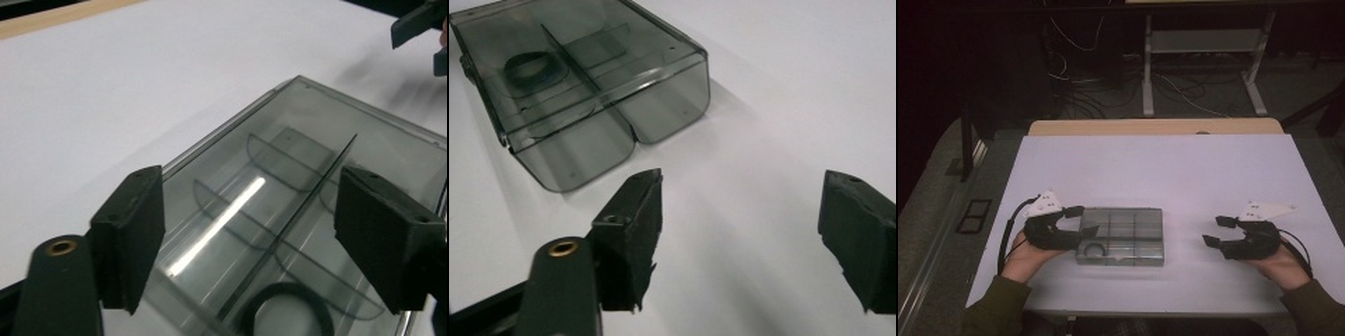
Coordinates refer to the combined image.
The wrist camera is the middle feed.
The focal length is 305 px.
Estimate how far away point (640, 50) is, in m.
0.272
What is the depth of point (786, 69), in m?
0.252
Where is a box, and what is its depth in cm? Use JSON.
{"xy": [583, 77], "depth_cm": 24.9}
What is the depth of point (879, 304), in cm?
7.0
